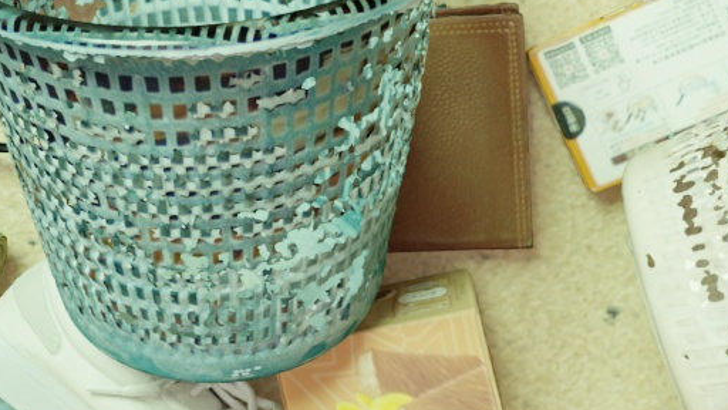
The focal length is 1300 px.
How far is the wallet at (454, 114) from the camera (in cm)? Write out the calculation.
Edges: (460, 7), (460, 250)
True size ≈ 11.9 cm
Size in the image = 250 - 7 = 243 px
Depth = focal length * true size / size in the image = 1300 * 11.9 / 243 = 63.7 cm
